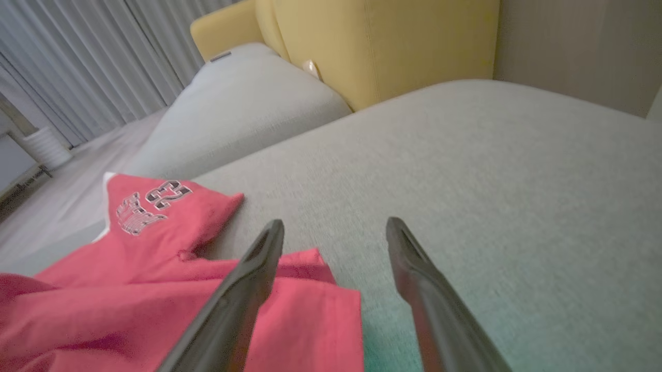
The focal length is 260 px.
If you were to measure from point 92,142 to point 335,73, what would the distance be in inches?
144.81

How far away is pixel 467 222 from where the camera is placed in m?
0.170

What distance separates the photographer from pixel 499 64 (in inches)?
21.49

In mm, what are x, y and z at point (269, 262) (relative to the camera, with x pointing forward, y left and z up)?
(86, 21, -19)

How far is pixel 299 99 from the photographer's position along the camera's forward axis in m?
0.594

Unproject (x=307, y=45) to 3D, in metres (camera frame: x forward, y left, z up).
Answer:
(0.841, 0.079, 0.539)

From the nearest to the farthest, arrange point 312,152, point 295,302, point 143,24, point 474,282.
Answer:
point 295,302, point 474,282, point 312,152, point 143,24

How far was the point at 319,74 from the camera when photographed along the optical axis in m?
0.814

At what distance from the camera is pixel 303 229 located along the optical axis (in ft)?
0.658

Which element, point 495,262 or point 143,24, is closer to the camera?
point 495,262

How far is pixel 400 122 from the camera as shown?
11.91 inches

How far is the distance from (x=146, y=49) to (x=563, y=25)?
378.7 cm

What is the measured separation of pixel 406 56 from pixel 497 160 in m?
0.368

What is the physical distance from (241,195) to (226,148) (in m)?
0.339

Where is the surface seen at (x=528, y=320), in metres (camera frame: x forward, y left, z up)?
(0.122, -0.096, -0.056)

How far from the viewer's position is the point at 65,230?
1.287 metres

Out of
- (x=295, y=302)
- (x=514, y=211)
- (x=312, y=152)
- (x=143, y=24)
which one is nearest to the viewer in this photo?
(x=295, y=302)

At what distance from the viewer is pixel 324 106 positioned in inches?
22.90

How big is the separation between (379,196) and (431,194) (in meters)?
0.040

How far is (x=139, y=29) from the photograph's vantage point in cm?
271.1

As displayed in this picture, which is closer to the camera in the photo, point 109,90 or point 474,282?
point 474,282

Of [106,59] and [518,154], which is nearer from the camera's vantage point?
[518,154]

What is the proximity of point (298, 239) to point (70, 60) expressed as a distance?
4115 mm
